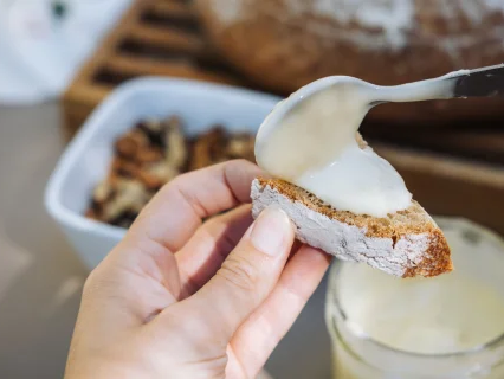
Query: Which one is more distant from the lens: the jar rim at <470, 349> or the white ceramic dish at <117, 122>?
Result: The white ceramic dish.
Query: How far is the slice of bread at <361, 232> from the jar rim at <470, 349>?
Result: Around 2.6 inches.
